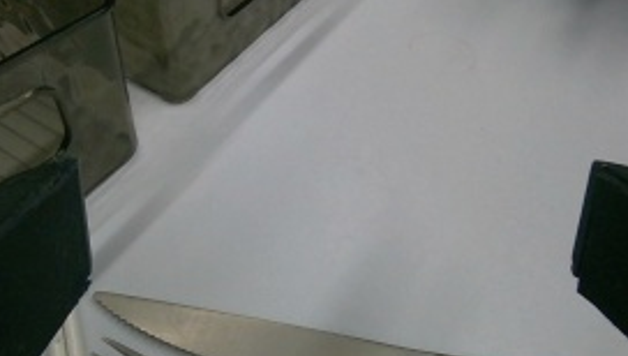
Is distance camera to the knife blade at (259, 340) smaller than 40 centimetres? Answer yes or no.
Answer:
Yes
Is the gap between the camera and the point at (342, 19) smaller than 10 centimetres? Answer yes or no.
Answer:
No
Tell me the distance between the camera and the point at (70, 121).
Answer:
17.7 centimetres
Please verify whether the lens is less than 20 centimetres from the point at (252, 26). Answer yes or no.
Answer:
No
